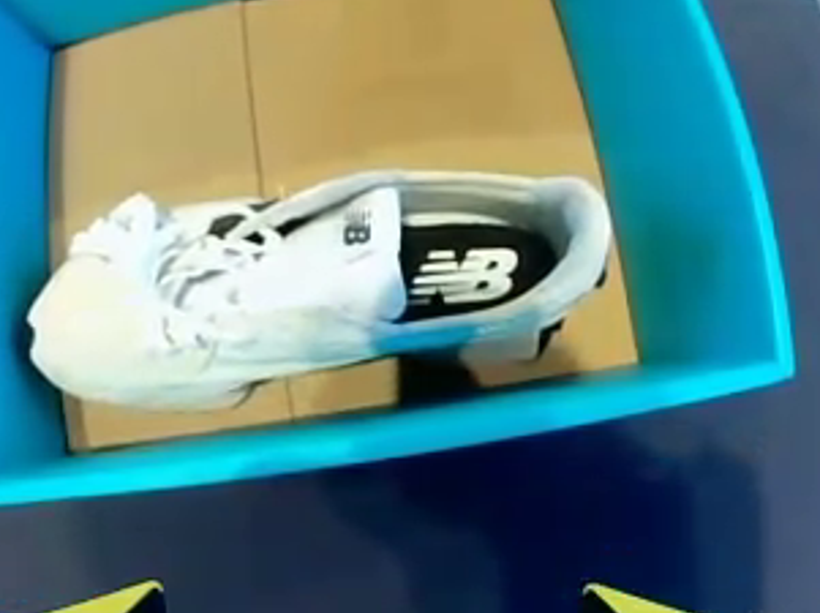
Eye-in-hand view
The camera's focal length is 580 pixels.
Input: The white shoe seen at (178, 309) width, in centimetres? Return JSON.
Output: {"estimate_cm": 7.3}
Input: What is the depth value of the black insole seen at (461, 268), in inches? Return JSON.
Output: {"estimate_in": 11.0}
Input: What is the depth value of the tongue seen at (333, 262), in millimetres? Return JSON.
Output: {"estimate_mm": 212}
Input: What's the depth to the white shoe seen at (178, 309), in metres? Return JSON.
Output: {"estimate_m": 0.238}
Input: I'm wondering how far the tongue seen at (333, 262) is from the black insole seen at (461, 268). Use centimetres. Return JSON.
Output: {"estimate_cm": 9.1}
